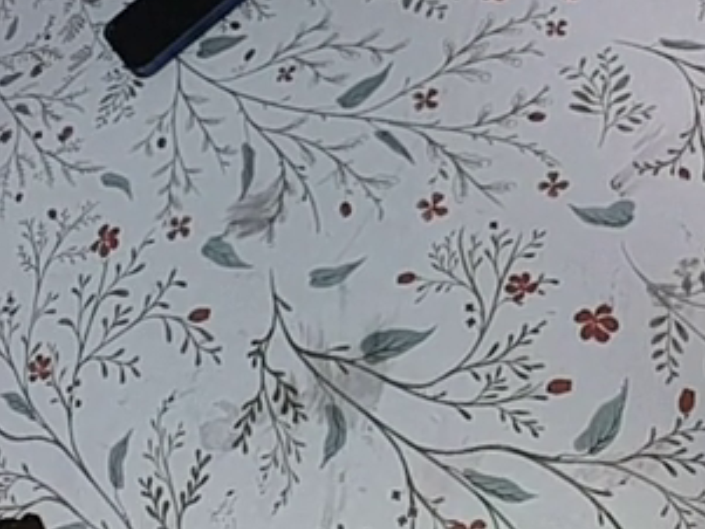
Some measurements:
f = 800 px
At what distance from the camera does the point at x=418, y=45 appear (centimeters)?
40.3 cm
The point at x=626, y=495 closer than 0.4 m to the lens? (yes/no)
Yes
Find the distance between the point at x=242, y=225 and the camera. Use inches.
15.3 in
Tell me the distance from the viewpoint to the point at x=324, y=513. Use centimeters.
30.7 cm
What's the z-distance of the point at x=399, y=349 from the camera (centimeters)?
32.9 cm
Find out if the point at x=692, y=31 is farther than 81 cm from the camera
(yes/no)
No
